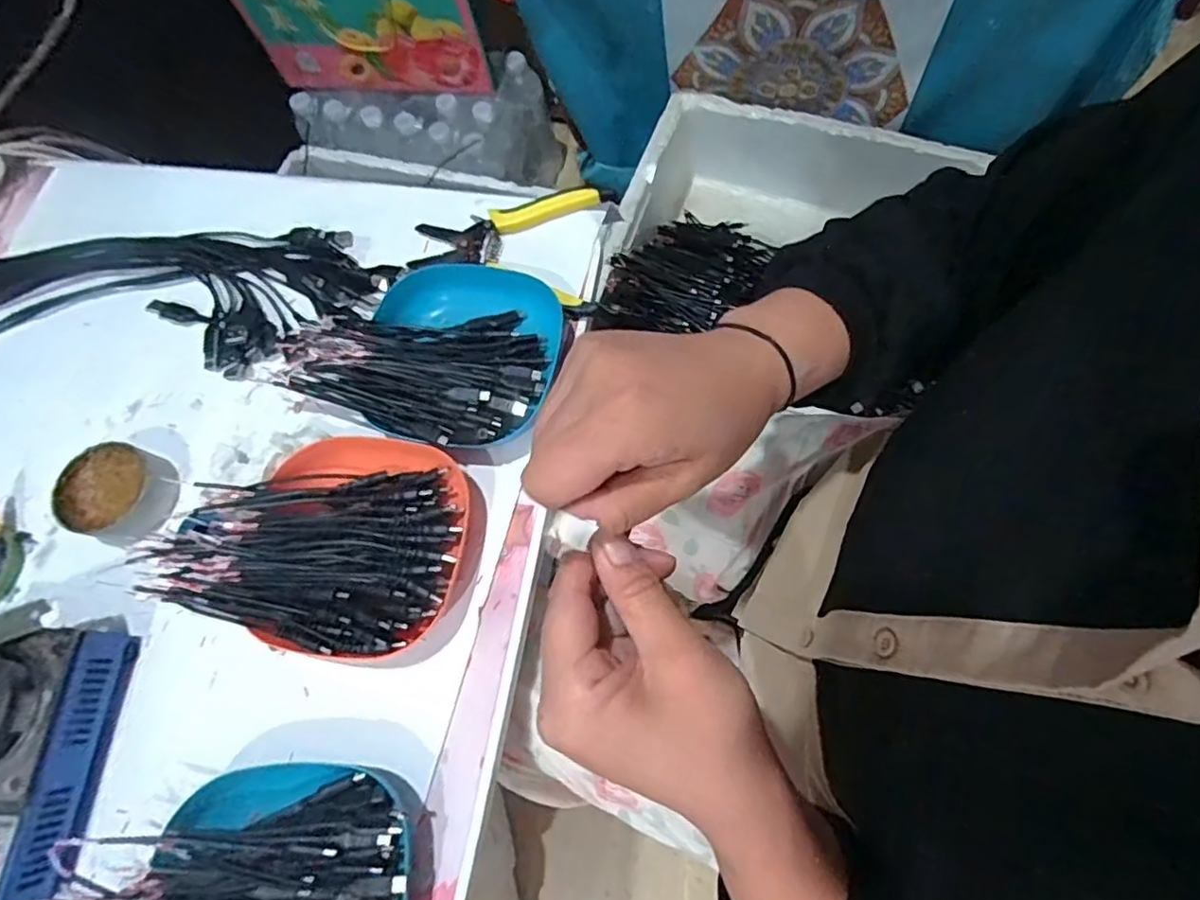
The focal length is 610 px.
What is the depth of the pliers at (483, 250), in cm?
49.1
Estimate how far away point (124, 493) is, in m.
0.41
